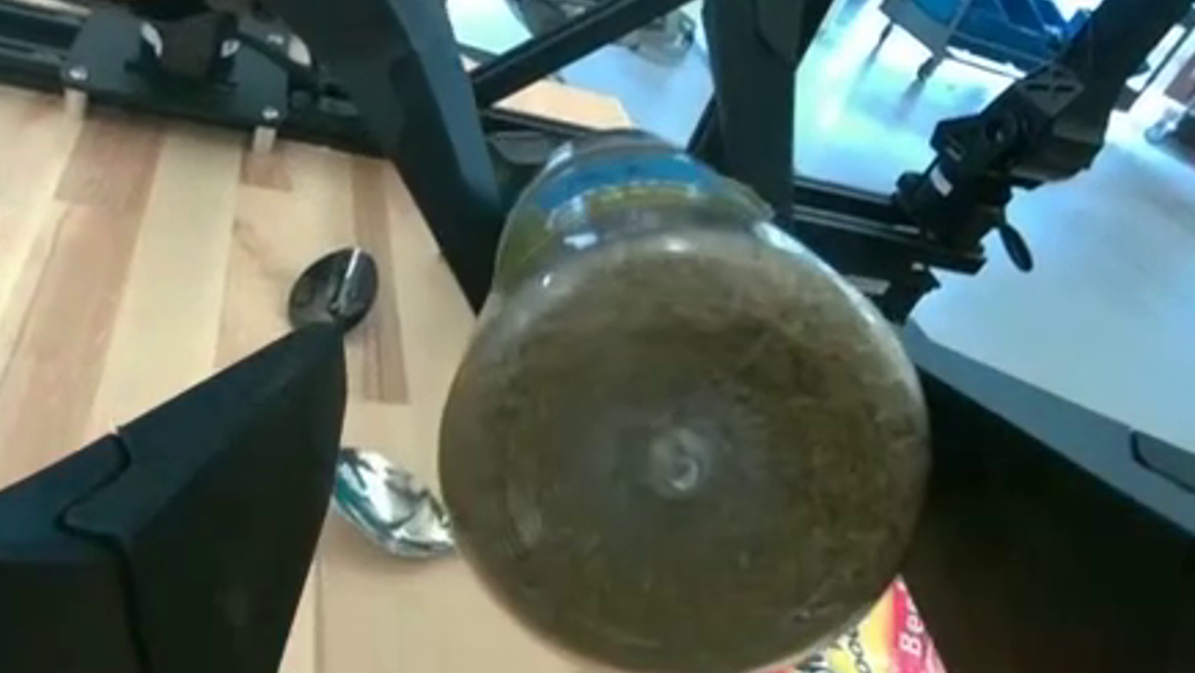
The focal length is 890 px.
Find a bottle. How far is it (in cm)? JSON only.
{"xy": [688, 418], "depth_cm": 7.8}
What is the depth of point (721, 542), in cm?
8.0
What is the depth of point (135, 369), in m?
0.372
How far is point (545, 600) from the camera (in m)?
0.082
